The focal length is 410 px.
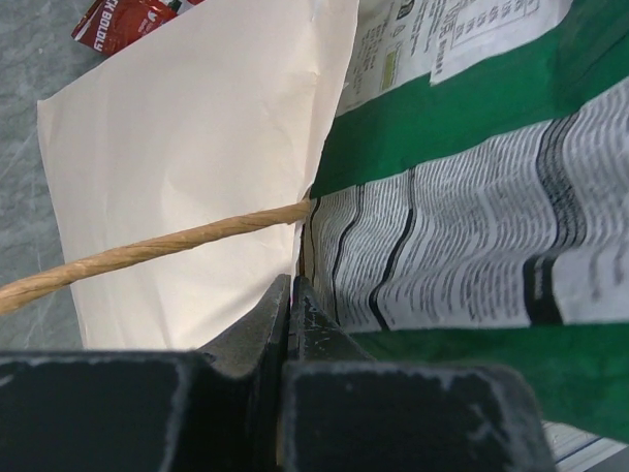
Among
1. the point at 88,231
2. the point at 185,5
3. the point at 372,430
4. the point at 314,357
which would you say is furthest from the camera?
the point at 185,5

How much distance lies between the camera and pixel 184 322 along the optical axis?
7.66 inches

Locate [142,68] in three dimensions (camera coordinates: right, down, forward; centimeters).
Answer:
(-9.3, -9.0, 21.5)

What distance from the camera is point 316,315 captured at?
0.335ft

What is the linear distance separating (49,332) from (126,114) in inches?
10.85

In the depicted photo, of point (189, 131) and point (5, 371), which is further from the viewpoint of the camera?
point (189, 131)

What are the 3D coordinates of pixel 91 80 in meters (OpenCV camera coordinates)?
(-0.137, -0.096, 0.246)

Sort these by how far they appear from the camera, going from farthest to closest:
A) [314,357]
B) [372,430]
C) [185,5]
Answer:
1. [185,5]
2. [314,357]
3. [372,430]

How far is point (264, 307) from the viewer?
10.8 centimetres

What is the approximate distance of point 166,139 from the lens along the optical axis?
0.20 meters

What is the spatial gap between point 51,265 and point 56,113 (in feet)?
0.57

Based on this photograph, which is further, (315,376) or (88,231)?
(88,231)

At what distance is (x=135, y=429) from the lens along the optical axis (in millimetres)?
31

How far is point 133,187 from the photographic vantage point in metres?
0.21

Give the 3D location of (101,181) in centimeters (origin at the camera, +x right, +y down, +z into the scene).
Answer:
(-12.4, -3.2, 23.3)

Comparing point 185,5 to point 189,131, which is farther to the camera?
point 185,5

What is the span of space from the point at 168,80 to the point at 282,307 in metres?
0.15

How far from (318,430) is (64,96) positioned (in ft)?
1.02

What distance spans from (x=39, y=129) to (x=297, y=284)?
270mm

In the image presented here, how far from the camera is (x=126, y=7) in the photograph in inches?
13.69

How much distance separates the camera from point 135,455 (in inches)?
1.16

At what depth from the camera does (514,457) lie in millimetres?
30

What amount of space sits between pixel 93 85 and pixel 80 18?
0.19 metres
